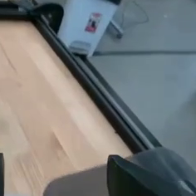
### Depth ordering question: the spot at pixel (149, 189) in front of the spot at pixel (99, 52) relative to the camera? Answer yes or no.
yes

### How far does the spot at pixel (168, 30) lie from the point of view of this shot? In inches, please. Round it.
The camera is 144 in from the spot at pixel (168, 30).

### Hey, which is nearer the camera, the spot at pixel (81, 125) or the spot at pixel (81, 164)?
Looks like the spot at pixel (81, 164).

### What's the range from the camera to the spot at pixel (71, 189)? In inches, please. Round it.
11 in.

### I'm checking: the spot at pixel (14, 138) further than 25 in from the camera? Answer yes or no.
no

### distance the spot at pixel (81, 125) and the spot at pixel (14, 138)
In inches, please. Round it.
That's roughly 5 in.

